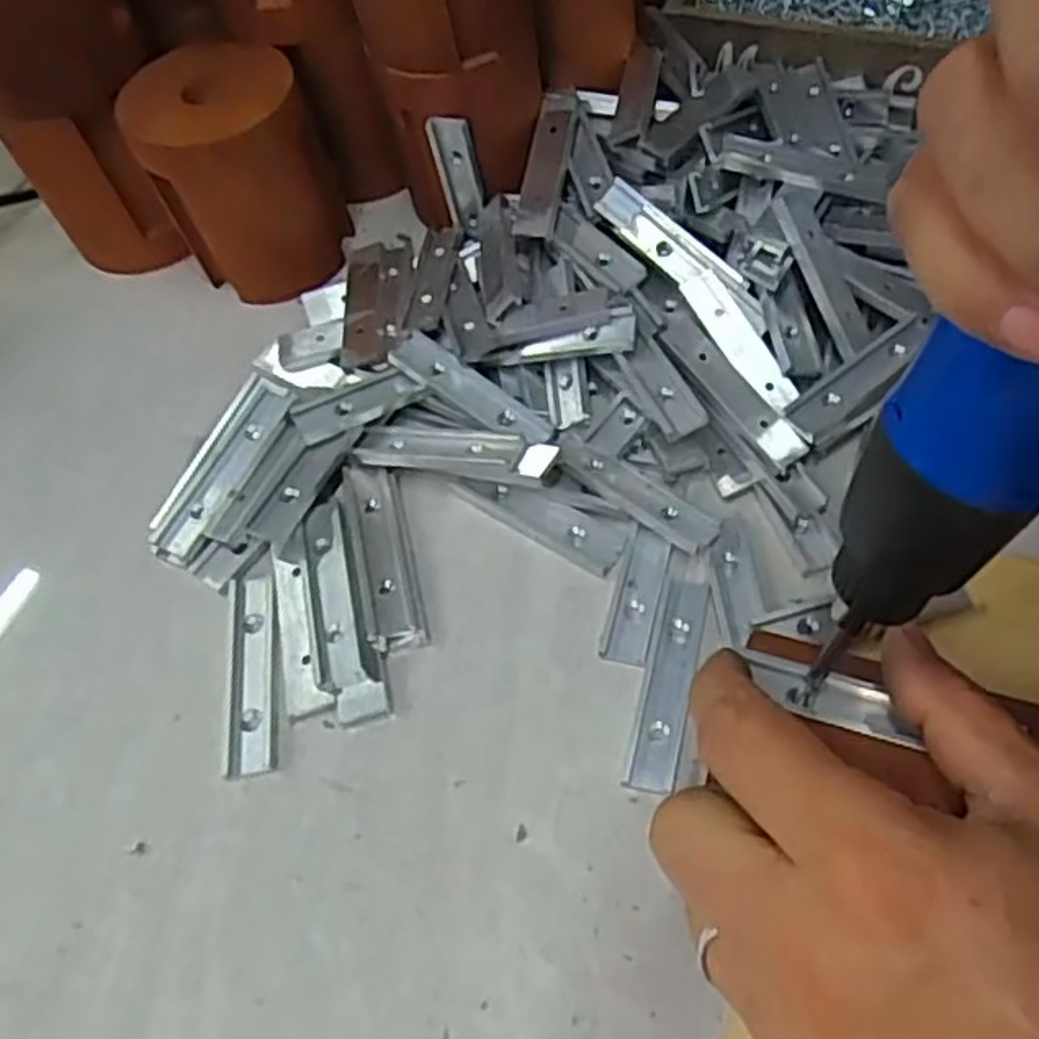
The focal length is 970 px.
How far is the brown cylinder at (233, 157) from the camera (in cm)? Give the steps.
Edge pixels: (182, 46), (297, 298)
True size ≈ 13.4 cm
Size in the image = sqrt((297 - 182)^2 + (298 - 46)^2) = 277 px
Distance from the camera = focal length * true size / size in the image = 970 * 13.4 / 277 = 46.9 cm
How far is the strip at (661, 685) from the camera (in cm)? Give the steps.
Edge pixels: (689, 577), (649, 795)
True size ≈ 8.1 cm
Size in the image = sqrt((689 - 649)^2 + (795 - 577)^2) = 222 px
Distance from the camera = focal length * true size / size in the image = 970 * 8.1 / 222 = 35.4 cm
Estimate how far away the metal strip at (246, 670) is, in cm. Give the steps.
Edge pixels: (258, 562), (249, 777)
True size ≈ 8.2 cm
Size in the image = sqrt((258 - 249)^2 + (777 - 562)^2) = 215 px
Distance from the camera = focal length * true size / size in the image = 970 * 8.2 / 215 = 37.0 cm
